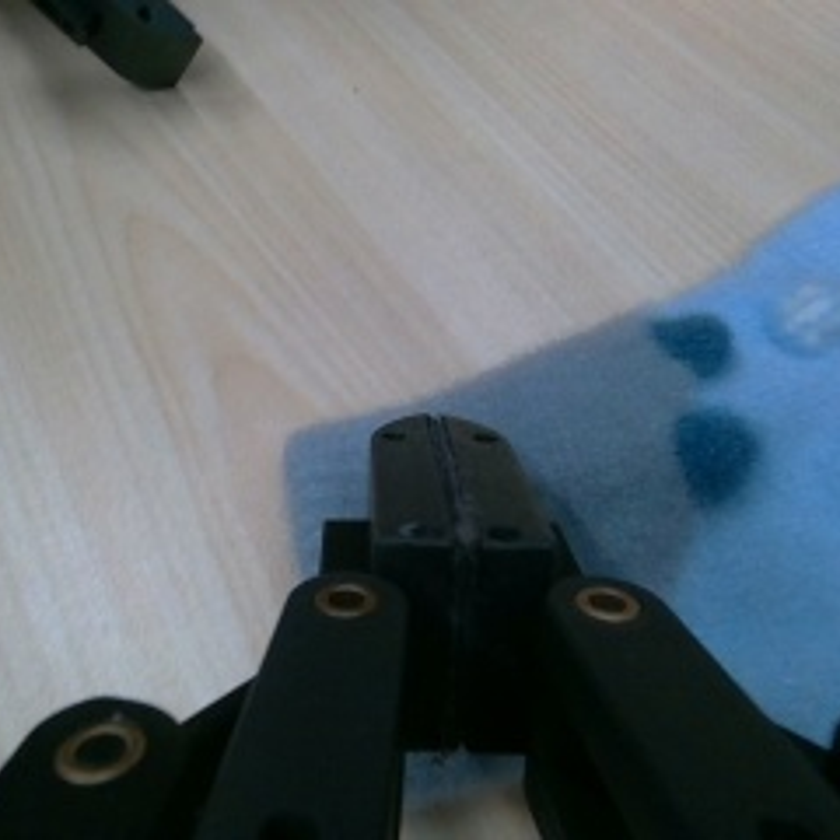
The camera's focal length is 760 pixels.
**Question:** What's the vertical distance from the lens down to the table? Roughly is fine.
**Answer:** About 5in

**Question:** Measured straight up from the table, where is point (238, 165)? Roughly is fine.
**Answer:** About 0in

